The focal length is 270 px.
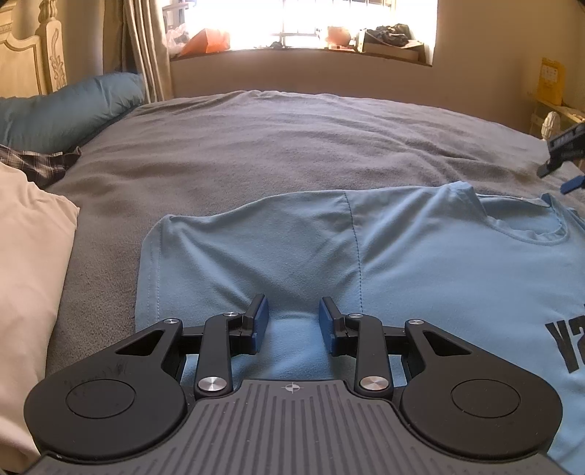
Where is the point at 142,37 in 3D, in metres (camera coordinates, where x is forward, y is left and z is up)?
(0.880, 0.709, 0.969)

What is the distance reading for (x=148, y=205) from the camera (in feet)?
0.818

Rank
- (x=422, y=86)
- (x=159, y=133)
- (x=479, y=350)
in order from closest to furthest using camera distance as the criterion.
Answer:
(x=479, y=350) → (x=159, y=133) → (x=422, y=86)

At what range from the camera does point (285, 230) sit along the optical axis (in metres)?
0.208

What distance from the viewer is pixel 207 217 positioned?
0.215m

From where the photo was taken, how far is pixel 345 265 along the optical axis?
0.587ft

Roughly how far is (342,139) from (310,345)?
316 mm

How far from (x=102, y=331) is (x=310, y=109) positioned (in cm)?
54.5

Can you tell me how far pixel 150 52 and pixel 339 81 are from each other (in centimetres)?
95.8

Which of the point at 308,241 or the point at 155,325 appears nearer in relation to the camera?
the point at 155,325

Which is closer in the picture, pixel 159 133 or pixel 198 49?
pixel 159 133

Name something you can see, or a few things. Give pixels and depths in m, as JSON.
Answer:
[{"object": "grey blanket", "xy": [274, 146], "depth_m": 0.349}, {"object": "light blue t-shirt", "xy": [421, 256], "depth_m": 0.185}]

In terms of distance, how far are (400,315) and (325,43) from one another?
1.804 m

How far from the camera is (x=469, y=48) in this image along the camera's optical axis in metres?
0.974

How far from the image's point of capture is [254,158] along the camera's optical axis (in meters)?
0.320

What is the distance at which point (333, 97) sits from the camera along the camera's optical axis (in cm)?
64.9

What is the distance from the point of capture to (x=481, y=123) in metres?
0.595

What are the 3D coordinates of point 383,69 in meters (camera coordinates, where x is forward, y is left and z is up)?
(1.138, -0.457, 0.877)
